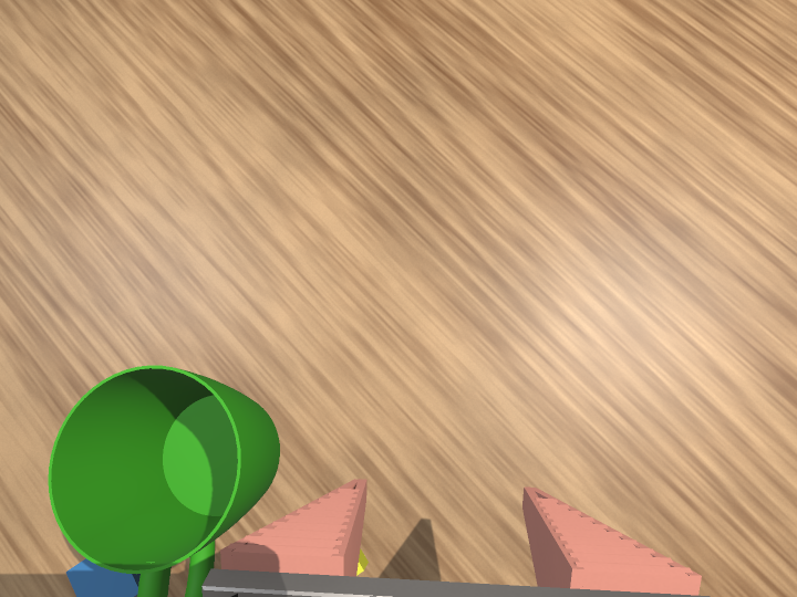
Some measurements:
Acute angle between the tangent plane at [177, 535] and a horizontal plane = 84 deg
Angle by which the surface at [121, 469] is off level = 83 deg
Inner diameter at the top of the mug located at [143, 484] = 6.8 cm
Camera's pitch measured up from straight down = 13 deg
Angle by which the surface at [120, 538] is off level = 86 deg
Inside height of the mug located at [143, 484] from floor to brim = 6.6 cm
